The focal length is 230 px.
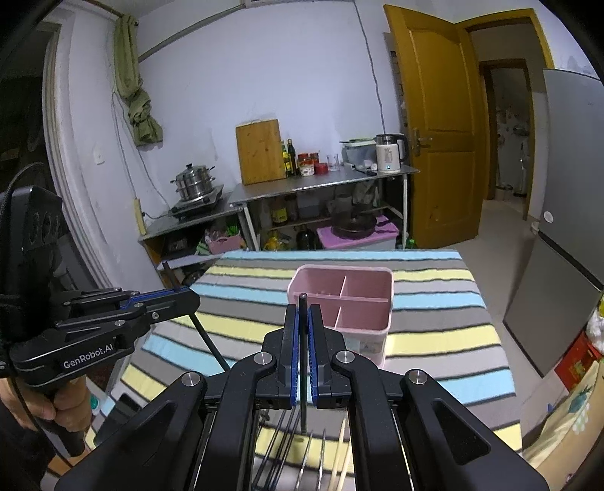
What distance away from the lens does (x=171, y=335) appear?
45.3 cm

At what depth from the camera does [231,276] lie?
0.63 m

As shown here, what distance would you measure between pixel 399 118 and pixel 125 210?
207.2 centimetres

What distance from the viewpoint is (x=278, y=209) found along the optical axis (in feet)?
5.32

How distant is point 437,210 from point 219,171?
1.68 metres

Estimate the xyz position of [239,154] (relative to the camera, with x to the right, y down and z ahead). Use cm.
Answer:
(-43.3, -70.8, 151.6)

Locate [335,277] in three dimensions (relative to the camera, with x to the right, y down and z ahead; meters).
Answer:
(0.054, 0.037, 0.359)

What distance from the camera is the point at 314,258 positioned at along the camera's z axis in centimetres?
66.2

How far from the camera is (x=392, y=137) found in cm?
118.0

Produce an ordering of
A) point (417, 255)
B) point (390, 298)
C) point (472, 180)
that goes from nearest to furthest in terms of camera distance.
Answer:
point (390, 298) → point (417, 255) → point (472, 180)

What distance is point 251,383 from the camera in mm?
66

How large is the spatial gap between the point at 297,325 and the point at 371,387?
0.158ft

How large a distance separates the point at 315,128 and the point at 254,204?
710 mm

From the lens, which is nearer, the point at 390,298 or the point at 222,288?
the point at 390,298

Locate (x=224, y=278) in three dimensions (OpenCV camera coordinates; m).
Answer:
(-0.213, 0.070, 0.625)

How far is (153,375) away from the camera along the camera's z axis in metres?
0.36

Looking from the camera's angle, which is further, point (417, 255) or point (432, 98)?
point (432, 98)

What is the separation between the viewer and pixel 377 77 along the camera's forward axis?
132.3 cm

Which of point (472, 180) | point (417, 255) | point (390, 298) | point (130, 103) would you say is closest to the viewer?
point (390, 298)

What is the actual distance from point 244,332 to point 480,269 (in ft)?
5.80

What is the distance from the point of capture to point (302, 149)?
5.143ft

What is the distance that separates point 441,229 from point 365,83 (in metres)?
1.28
